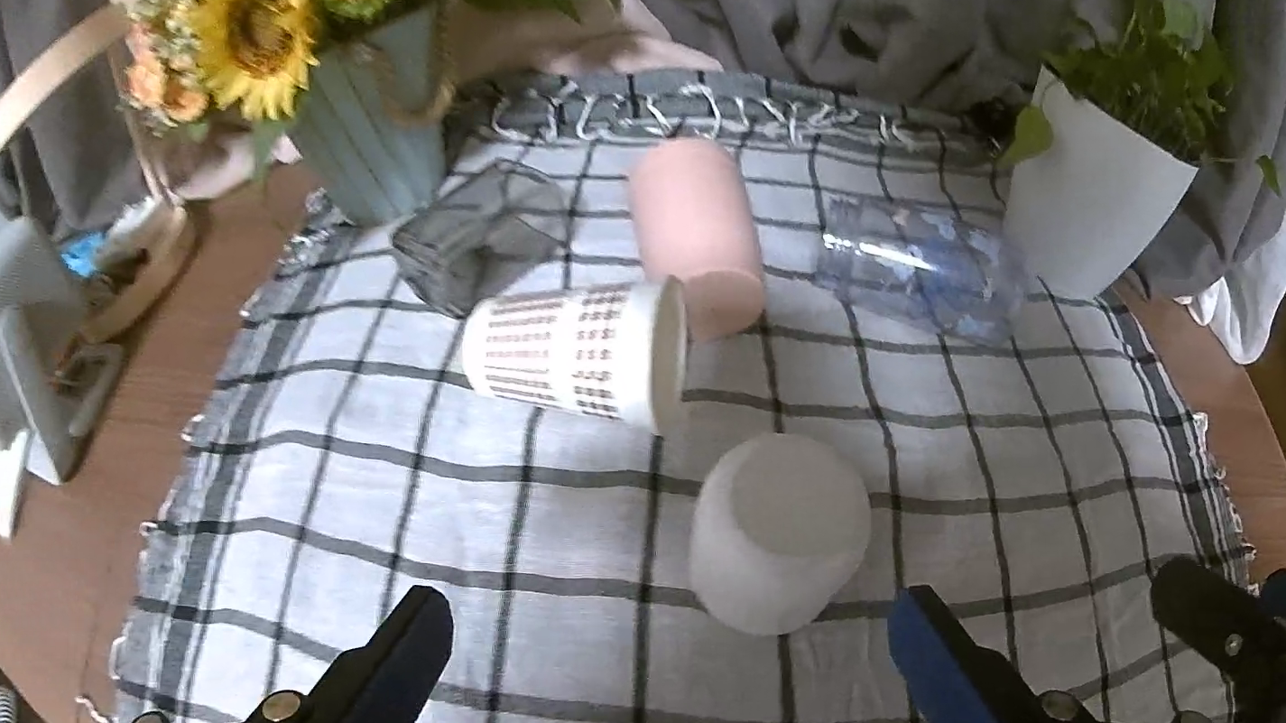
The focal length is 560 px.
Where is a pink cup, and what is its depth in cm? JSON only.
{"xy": [697, 234], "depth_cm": 26.8}
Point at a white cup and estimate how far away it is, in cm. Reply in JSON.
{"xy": [778, 532], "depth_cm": 17.7}
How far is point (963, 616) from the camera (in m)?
0.220
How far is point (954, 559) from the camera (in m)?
0.235
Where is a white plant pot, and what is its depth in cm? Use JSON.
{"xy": [1105, 193], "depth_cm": 26.0}
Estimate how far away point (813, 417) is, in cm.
27.6
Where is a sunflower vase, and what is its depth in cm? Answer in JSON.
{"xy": [379, 130], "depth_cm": 30.2}
